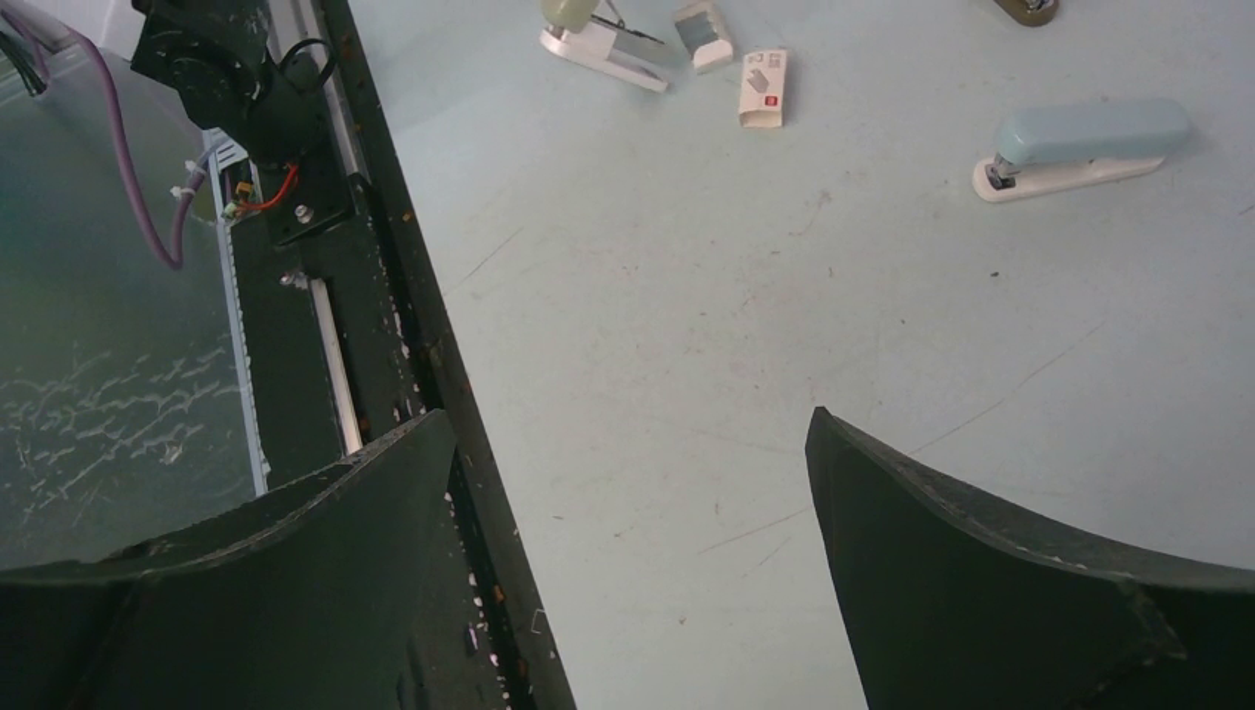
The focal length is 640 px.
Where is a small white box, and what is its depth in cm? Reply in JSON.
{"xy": [764, 67], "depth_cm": 45.0}
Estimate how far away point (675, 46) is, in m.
0.498
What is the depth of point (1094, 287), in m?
0.367
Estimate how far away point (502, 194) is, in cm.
48.0
